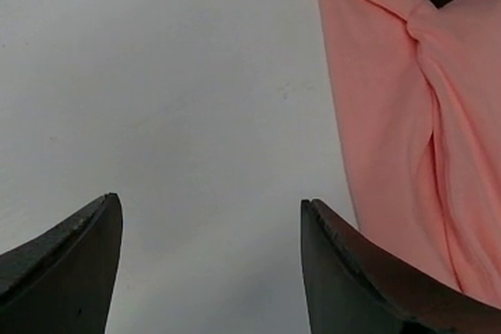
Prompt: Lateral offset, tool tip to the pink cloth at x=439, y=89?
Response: Right 164 millimetres

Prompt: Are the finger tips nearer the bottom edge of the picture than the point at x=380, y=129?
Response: Yes

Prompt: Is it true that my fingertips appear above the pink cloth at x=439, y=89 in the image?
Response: No

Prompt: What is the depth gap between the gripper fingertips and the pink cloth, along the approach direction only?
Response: 217 millimetres

